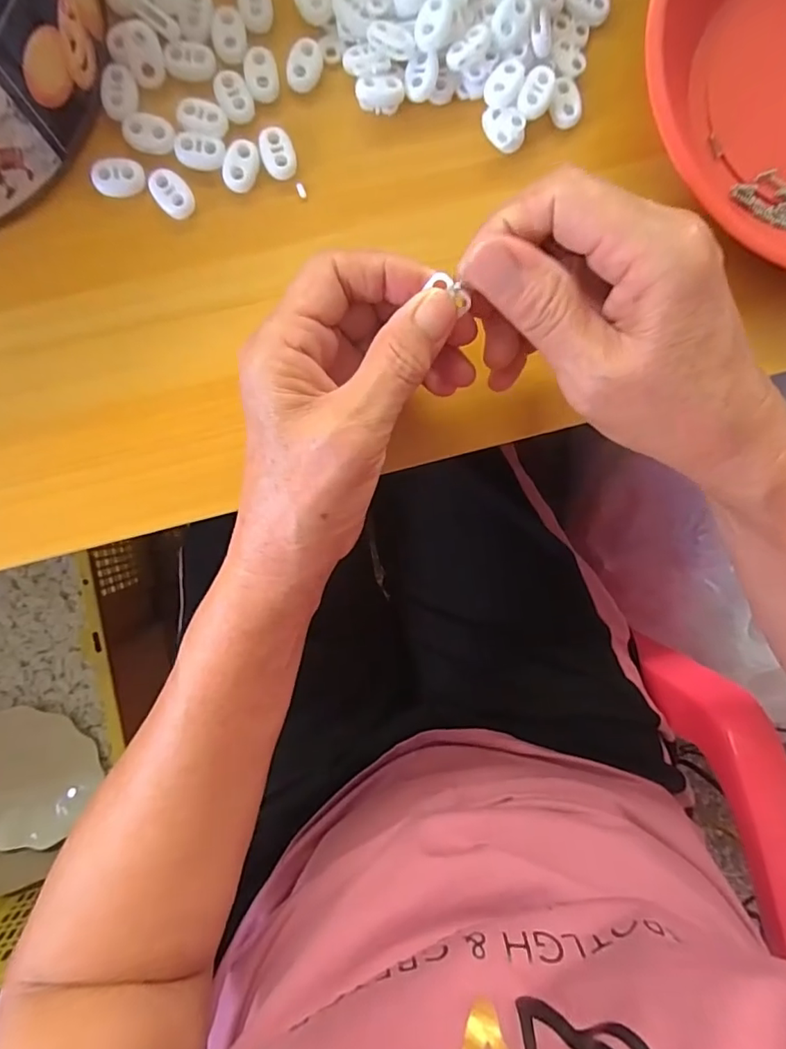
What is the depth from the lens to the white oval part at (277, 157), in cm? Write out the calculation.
Edges: (270, 126), (286, 181)
Physical size parallel to the image plane ≈ 2.7 cm
Size in the image = √((286 − 270)² + (181 − 126)²) = 57 px
Focal length ≈ 540 px
Depth = focal length × physical size / size in the image = 540 × 2.7 / 57 = 25.6 cm
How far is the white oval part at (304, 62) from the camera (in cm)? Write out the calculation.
Edges: (310, 38), (298, 94)
Physical size parallel to the image plane ≈ 2.7 cm
Size in the image = √((310 − 298)² + (94 − 38)²) = 57 px
Depth = focal length × physical size / size in the image = 540 × 2.7 / 57 = 25.6 cm
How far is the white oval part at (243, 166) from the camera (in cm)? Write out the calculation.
Edges: (241, 138), (240, 194)
Physical size parallel to the image plane ≈ 2.6 cm
Size in the image = √((241 − 240)² + (194 − 138)²) = 56 px
Depth = focal length × physical size / size in the image = 540 × 2.6 / 56 = 25.1 cm
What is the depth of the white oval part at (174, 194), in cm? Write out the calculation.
Edges: (152, 171), (190, 216)
Physical size parallel to the image plane ≈ 2.7 cm
Size in the image = √((190 − 152)² + (216 − 171)²) = 59 px
Depth = focal length × physical size / size in the image = 540 × 2.7 / 59 = 24.7 cm
